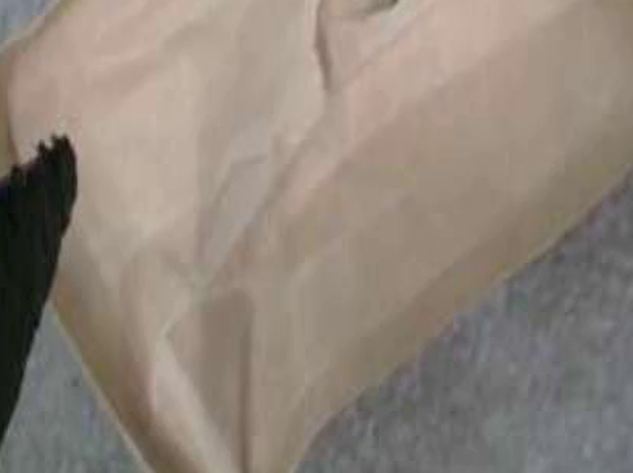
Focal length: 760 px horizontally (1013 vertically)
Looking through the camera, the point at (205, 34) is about 6.0 inches away.
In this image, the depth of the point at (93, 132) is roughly 6.3 inches.
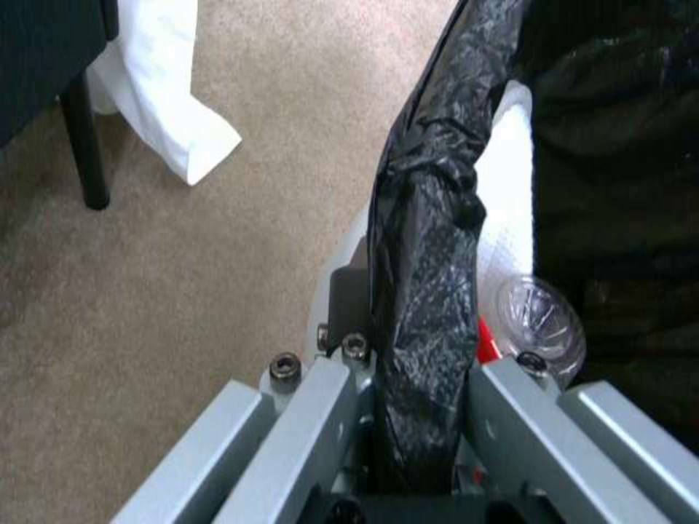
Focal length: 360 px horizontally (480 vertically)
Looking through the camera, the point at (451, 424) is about 3.2 inches away.
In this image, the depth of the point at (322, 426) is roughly 2.8 inches.
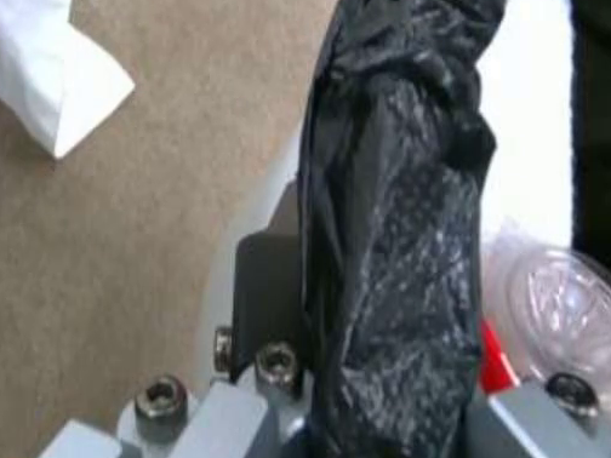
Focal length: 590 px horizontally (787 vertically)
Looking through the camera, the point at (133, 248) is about 20.5 inches away.
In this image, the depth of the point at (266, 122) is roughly 25.3 inches.
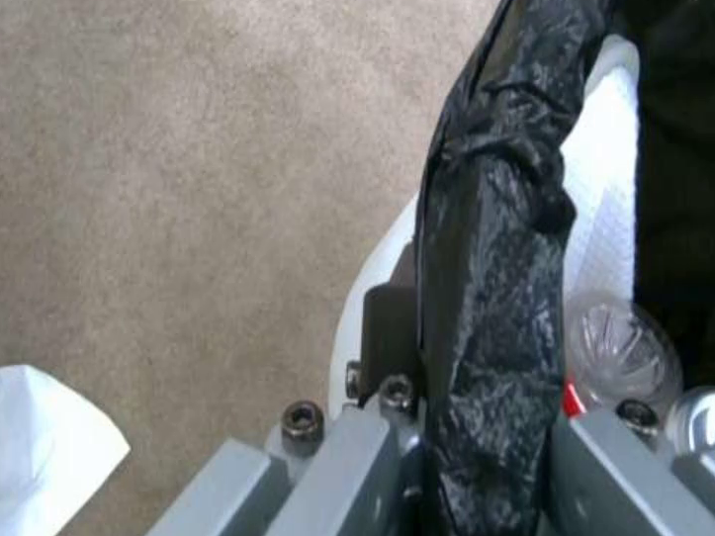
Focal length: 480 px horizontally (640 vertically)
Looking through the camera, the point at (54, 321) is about 16.9 inches away.
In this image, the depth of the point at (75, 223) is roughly 18.2 inches.
